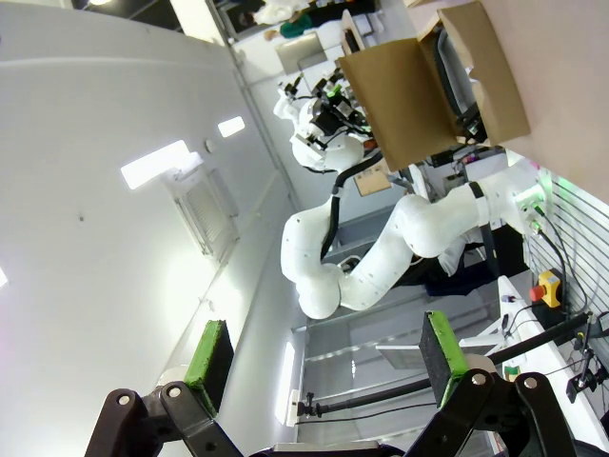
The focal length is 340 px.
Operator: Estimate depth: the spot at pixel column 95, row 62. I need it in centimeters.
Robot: Approx. 212.0 cm.
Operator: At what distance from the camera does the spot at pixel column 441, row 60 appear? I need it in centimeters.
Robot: Approx. 53.6 cm.
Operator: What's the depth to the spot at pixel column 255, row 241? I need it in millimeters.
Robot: Approx. 4043 mm.
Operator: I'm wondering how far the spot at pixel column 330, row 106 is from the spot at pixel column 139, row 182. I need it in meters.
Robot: Approx. 2.092 m.
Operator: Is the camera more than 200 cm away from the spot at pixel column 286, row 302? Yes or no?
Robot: Yes.
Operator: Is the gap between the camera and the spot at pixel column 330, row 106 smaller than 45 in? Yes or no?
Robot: Yes.
